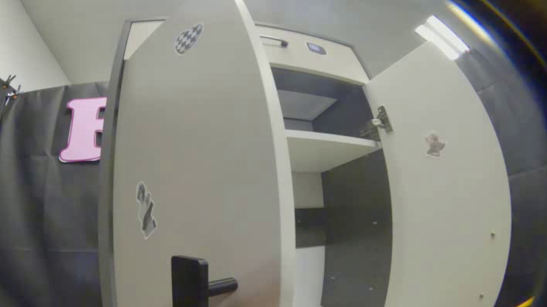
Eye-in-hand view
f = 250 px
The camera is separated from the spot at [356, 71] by 0.174 m.
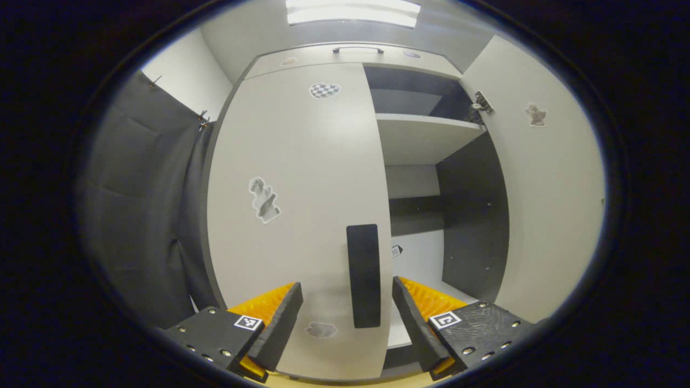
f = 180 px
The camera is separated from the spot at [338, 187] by 0.256 m.
